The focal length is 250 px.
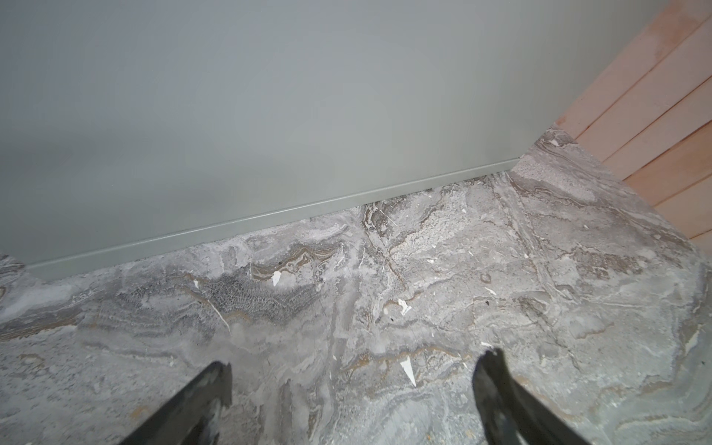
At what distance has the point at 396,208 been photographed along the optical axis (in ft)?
0.955

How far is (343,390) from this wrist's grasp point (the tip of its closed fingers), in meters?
0.110

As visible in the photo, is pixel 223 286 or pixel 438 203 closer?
pixel 223 286

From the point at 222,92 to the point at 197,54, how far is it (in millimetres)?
19

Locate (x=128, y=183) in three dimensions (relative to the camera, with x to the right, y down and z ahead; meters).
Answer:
(-0.131, -0.026, 0.149)

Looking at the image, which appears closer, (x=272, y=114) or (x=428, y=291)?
(x=272, y=114)

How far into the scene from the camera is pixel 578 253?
12.66 inches

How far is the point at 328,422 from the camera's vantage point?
0.570 ft

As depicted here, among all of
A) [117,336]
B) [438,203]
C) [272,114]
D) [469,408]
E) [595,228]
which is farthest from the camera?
[595,228]

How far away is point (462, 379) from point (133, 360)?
0.806ft

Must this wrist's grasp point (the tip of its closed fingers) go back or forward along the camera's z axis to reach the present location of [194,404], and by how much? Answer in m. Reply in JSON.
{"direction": "back", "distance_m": 0.022}

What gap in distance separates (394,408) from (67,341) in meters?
0.229

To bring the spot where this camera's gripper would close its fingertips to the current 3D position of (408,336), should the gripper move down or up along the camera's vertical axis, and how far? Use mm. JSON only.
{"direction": "down", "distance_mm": 36}

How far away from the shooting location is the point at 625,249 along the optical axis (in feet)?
1.149

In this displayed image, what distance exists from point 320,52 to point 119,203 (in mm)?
150

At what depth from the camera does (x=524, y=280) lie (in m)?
0.278

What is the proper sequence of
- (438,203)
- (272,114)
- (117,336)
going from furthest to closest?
(438,203)
(117,336)
(272,114)

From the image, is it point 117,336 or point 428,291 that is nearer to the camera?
point 117,336

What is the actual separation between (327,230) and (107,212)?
16.3 cm

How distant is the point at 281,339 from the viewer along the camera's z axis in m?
0.194

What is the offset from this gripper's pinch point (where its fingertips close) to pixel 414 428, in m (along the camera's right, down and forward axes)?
(0.049, 0.086, 0.089)

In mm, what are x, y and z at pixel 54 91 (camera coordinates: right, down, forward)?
(-123, -54, 104)

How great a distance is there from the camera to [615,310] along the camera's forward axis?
286 millimetres

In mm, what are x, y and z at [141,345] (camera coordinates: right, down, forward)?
(-144, 75, 173)

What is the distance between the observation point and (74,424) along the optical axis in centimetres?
14.6

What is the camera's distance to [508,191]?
35.8 centimetres

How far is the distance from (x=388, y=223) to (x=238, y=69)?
19.3 centimetres
